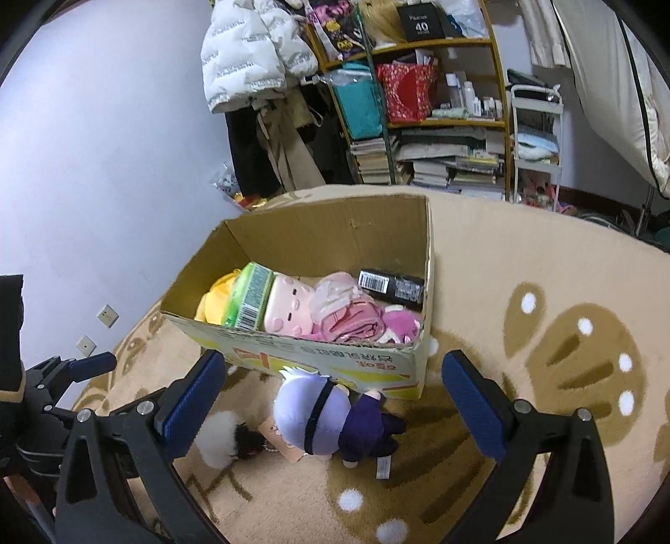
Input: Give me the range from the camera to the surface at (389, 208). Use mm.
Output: 227 mm
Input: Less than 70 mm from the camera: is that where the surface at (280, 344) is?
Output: no
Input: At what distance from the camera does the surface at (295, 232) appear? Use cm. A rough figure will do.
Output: 28 cm
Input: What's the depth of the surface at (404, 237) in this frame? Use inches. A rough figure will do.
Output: 10 in
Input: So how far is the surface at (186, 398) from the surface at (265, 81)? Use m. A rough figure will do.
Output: 0.94 m
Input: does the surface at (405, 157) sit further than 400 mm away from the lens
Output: yes
